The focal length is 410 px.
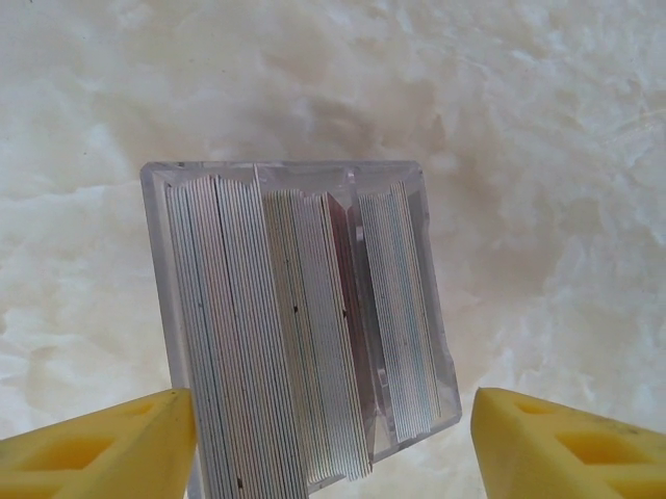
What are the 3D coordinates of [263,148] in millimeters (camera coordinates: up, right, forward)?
(48, -32, 186)

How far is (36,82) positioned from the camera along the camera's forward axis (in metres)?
0.157

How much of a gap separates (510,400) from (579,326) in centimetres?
19.9

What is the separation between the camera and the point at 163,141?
0.172 meters

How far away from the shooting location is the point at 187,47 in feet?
0.584

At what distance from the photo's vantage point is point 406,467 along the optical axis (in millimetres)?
198

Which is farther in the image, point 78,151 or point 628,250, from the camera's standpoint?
point 628,250

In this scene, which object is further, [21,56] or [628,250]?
[628,250]

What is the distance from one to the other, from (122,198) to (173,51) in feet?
0.223

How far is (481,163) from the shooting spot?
229mm

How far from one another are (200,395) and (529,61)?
0.862ft

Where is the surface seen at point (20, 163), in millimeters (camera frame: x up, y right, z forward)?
(34, -118, 153)

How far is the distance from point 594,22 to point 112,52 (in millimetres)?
296

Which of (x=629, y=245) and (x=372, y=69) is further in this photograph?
(x=629, y=245)

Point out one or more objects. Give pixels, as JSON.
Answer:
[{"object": "credit cards", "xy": [302, 333]}, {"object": "clear plastic box", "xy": [437, 311]}]

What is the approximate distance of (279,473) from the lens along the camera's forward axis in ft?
0.325

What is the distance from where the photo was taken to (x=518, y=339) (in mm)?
228

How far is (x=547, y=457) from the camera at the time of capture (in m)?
0.063
